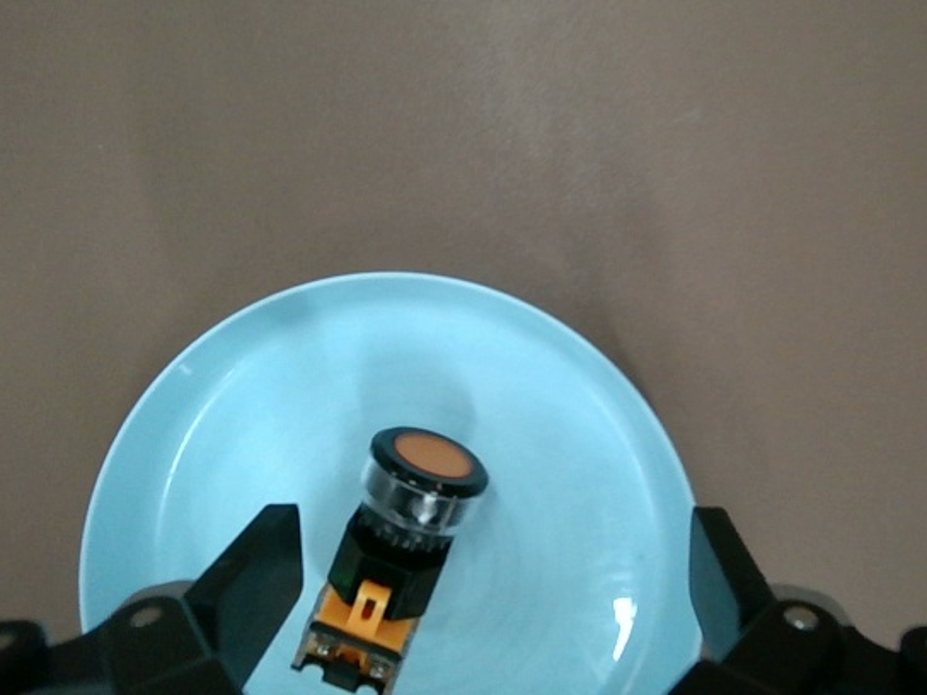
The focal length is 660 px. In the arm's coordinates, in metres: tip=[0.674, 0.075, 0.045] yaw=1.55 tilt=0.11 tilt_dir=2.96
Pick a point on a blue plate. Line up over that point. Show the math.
Blue plate: at (559, 597)
Spot straight below the gripper: (502, 492)
Error right in the image ≈ 0.018 m
Error up in the image ≈ -0.034 m
Image right, in the arm's axes = (cos(yaw), sin(yaw)) = (cos(1.55), sin(1.55)) = (0.021, 1.000)
Image up, in the arm's axes = (-sin(yaw), cos(yaw)) = (-1.000, 0.021)
Move = error right × image right + error up × image up = 0.018 × (0.021, 1.000) + (-0.034) × (-1.000, 0.021) = (0.034, 0.017) m
Goal = tip + move = (0.674, 0.075) + (0.034, 0.017) = (0.708, 0.092) m
Distance to move = √(0.034² + 0.017²) = 0.038 m
Lined up before moving (within 0.02 m)? 0.038 ≥ 0.02, so no
